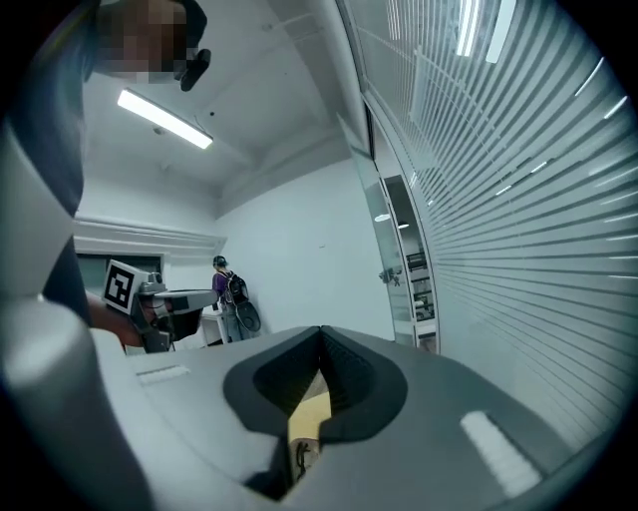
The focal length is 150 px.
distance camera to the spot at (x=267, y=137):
2199 mm
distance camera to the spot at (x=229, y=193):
2867 mm
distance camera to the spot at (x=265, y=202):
2434 mm
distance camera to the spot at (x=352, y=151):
1011 mm
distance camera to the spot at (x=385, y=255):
954 mm
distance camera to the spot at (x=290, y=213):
2253 mm
